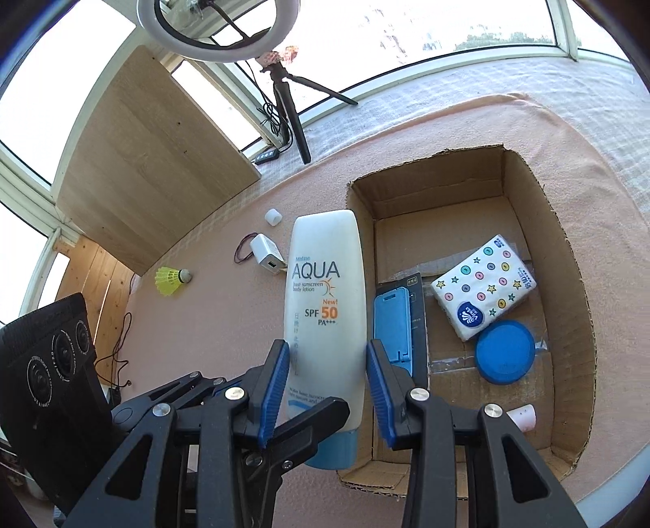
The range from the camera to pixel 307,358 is 11.5 cm.
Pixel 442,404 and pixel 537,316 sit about 15.8 cm from each other.
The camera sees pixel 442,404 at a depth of 7.0 cm.
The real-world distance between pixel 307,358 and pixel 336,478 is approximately 16.1 cm.
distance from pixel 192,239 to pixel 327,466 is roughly 55.6 cm
